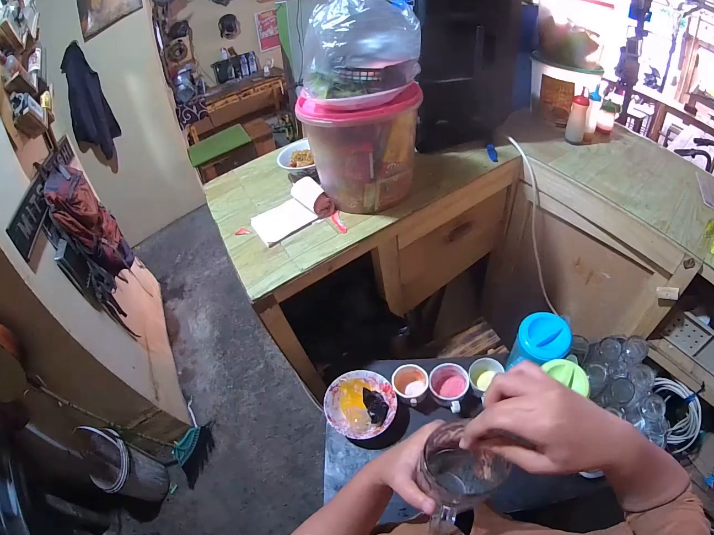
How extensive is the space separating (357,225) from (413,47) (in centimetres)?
37.5

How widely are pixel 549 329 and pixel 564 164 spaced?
49.6 centimetres

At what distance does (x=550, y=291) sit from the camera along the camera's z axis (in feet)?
3.264

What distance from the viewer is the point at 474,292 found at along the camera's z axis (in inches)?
50.53

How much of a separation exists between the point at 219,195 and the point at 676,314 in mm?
1345

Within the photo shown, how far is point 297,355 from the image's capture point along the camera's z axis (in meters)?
0.774

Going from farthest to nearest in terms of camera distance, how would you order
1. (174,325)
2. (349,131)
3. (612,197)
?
(174,325)
(612,197)
(349,131)

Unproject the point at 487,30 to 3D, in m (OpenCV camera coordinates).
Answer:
(0.285, -0.566, 0.623)

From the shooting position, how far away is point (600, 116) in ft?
2.654

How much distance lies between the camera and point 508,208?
957 mm

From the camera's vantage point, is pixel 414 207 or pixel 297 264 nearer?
pixel 297 264

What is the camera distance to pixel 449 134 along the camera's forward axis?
2.762 feet

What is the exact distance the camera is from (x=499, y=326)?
1.224 metres

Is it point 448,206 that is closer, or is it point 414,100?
point 414,100

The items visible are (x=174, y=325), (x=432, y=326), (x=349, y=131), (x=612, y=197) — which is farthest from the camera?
(x=174, y=325)

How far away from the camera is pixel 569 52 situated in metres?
0.696

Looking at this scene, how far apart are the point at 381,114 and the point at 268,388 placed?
1488 mm

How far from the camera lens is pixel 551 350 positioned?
0.553m

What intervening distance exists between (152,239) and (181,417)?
5.834 ft

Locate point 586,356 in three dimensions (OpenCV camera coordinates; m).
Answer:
(0.517, 0.224, 0.639)

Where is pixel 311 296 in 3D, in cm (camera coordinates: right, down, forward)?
(-9.6, 6.1, 70.8)

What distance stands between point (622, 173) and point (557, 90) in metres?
0.338

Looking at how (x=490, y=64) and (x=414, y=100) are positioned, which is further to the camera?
(x=490, y=64)
